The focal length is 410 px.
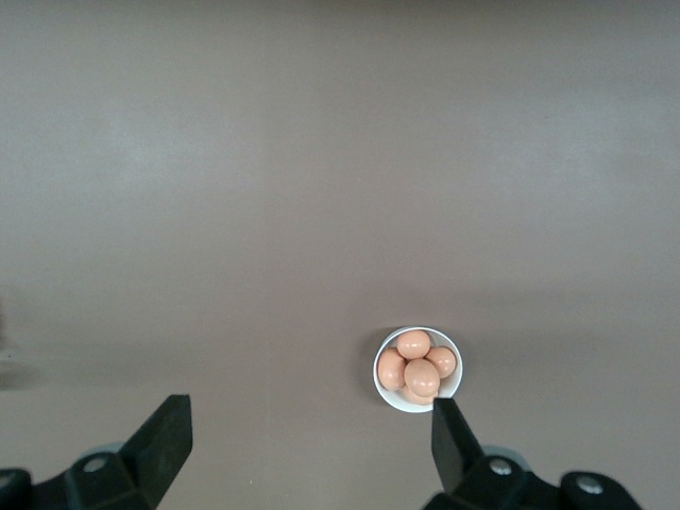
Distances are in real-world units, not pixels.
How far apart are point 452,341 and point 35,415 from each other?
23.92 inches

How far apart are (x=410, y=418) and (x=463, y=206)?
1.028 ft

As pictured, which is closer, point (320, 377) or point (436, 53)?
point (436, 53)

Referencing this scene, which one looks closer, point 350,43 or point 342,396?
point 350,43

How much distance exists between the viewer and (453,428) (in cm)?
12.3

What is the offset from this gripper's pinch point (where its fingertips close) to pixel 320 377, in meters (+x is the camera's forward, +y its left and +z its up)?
(0.424, 0.021, -0.113)

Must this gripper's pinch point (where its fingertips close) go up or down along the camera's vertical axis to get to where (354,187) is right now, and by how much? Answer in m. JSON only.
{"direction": "up", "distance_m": 0.152}

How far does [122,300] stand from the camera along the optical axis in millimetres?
568

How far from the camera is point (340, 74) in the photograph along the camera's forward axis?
20.97 inches

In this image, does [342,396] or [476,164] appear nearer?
[476,164]

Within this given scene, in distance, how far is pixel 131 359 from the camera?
57.9cm

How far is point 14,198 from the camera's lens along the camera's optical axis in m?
0.547

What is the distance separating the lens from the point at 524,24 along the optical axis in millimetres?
529

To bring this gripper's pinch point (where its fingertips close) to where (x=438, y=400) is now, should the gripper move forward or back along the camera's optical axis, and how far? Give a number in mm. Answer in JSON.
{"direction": "back", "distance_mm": 21}

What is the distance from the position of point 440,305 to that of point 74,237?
1.676 ft

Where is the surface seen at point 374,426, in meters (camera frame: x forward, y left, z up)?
(0.599, -0.047, -0.248)

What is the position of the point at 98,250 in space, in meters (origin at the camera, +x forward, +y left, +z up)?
(0.558, 0.334, 0.009)

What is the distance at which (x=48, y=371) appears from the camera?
579 millimetres

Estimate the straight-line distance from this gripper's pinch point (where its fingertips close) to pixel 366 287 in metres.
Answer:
0.410

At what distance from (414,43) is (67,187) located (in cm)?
49.8

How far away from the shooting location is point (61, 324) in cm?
57.1

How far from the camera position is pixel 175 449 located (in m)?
0.135

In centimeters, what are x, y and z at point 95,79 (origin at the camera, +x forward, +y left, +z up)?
(52.7, 32.1, 23.0)

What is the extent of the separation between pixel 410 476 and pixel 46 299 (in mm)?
582

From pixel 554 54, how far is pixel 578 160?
14.3 centimetres
